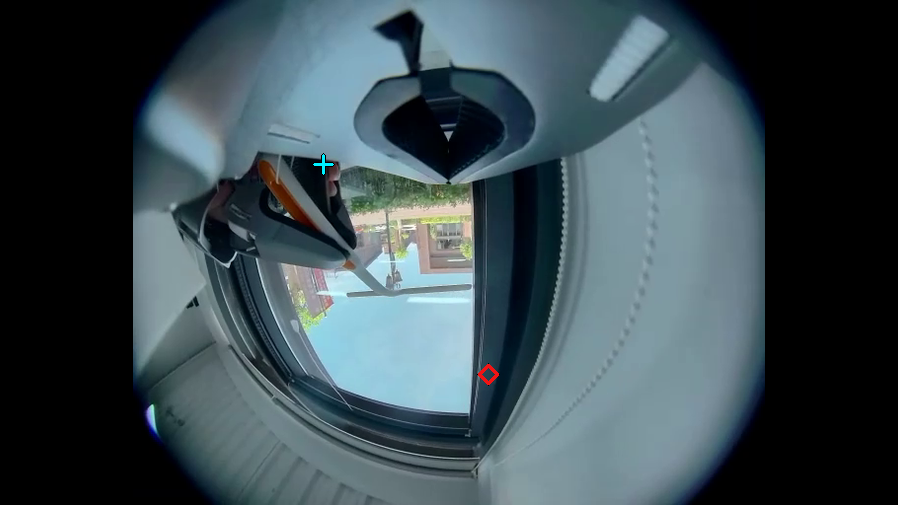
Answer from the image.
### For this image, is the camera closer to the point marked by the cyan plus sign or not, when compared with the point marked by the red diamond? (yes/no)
Yes.

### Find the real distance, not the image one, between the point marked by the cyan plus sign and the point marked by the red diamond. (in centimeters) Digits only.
32.0

